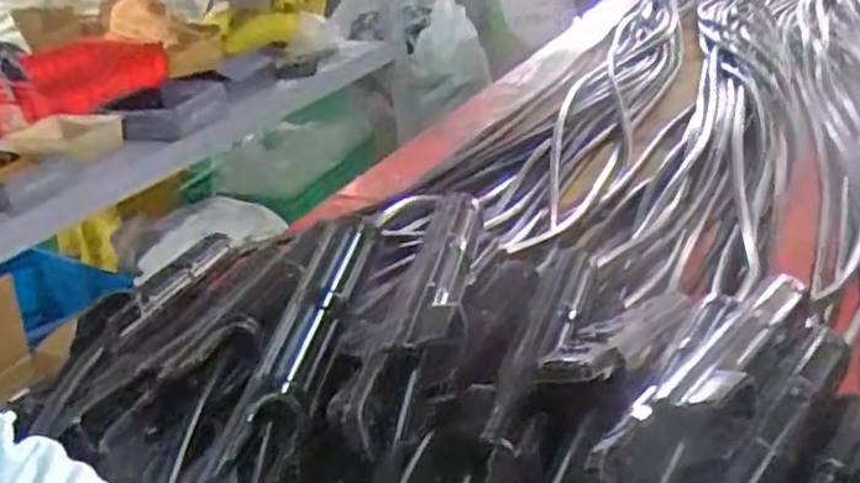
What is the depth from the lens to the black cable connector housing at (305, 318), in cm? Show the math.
Opposite edges: (356, 220), (286, 406)
Real size across the line of sight ≈ 9.3 cm
Size in pixels = √((356 − 286)² + (406 − 220)²) = 199 px
Focal length ≈ 790 px
Depth = focal length × real size / size in pixels = 790 × 9.3 / 199 = 36.9 cm
